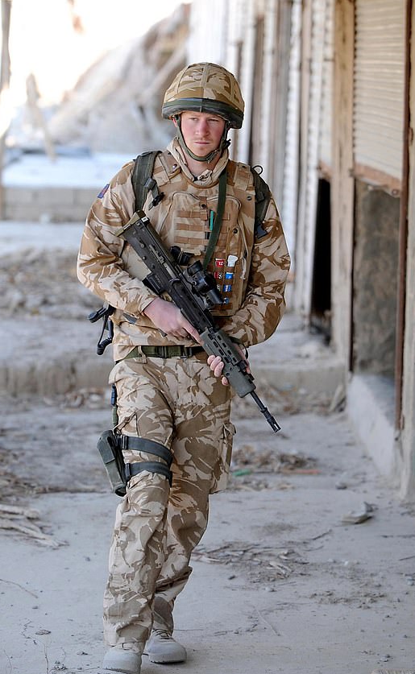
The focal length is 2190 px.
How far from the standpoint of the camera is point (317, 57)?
1732 cm

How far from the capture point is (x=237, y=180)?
720 cm

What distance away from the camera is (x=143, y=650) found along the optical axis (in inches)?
268

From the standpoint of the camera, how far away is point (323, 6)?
16.6m

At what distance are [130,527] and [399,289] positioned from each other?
16.2 feet

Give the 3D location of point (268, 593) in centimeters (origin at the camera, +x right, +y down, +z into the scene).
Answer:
(24, 100, 859)

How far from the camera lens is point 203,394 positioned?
23.2 feet

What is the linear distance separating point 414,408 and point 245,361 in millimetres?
3727

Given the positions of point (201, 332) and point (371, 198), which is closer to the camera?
point (201, 332)

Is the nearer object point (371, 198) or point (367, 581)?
point (367, 581)

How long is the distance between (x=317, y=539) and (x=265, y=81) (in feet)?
44.4

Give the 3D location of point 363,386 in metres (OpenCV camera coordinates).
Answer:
(0.98, 0.31, 13.83)

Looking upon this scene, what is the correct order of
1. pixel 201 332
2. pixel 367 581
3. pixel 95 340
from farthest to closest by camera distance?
pixel 95 340
pixel 367 581
pixel 201 332

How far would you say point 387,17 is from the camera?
12.2 metres

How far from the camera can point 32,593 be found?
841 centimetres

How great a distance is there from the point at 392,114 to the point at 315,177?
5150 millimetres

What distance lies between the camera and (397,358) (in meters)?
11.5

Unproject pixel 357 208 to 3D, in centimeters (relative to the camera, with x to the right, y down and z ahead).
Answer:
(96, -83, 1408)

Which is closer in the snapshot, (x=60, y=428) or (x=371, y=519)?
(x=371, y=519)

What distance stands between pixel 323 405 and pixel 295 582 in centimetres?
613

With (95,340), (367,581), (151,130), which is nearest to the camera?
(367,581)

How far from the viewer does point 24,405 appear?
49.1 ft

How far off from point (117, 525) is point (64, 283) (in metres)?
15.0
